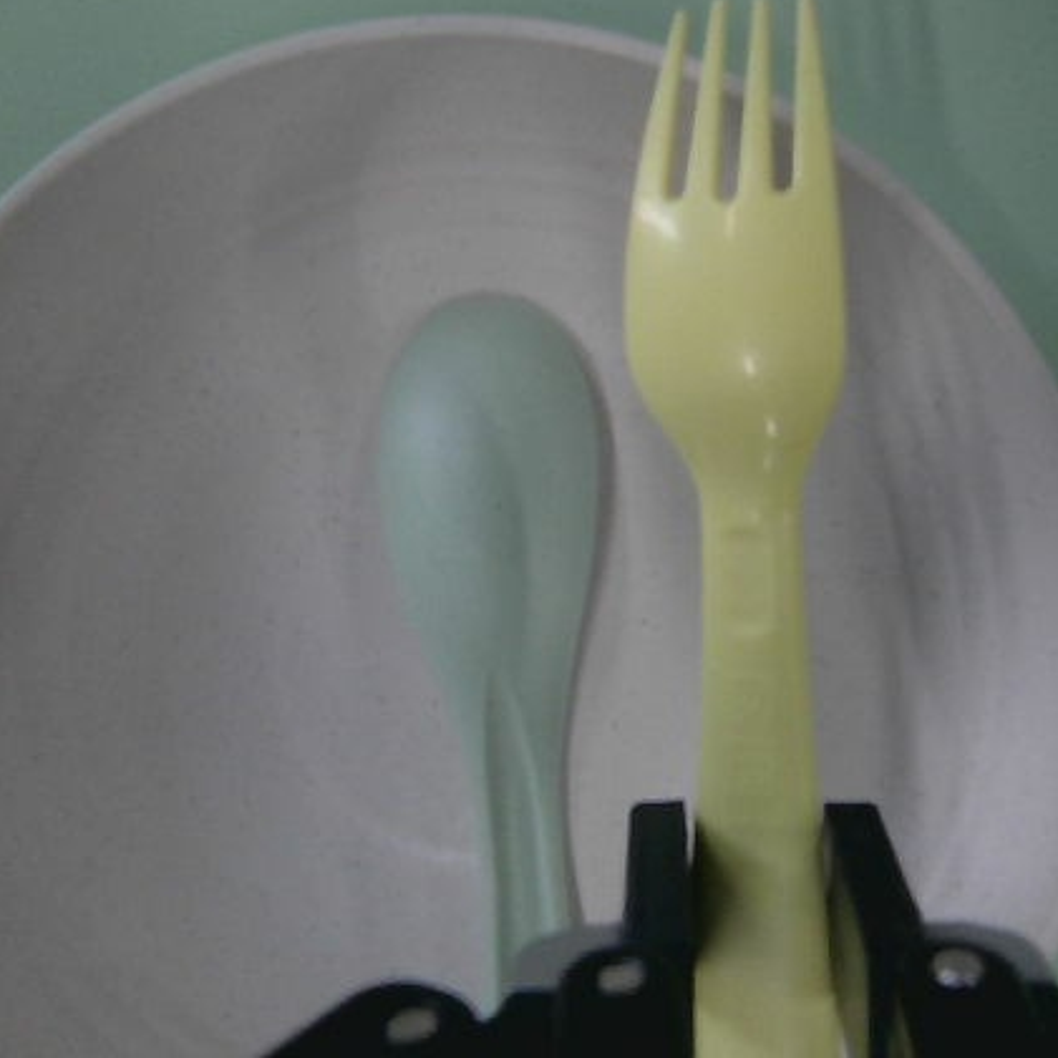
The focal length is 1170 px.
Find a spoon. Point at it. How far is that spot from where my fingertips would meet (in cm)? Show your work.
Where the fingertips would meet: at (755, 878), depth ≈ 16.0 cm
Spoon: at (492, 421), depth ≈ 19.5 cm
Forward = object depth - fingertip depth = 19.5 - 16.0 = 3.5 cm
Right of the fingertips ≈ -4.1 cm
Down from the fingertips ≈ -6.4 cm
Total distance = √(forward² + right² + down²) = √(3.5² + (-4.1)² + (-6.4)²) = 8.4 cm
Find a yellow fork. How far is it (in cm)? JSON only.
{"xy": [731, 283], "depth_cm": 15.1}
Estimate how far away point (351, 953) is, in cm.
20.6
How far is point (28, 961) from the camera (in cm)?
19.9
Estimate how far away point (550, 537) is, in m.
0.197
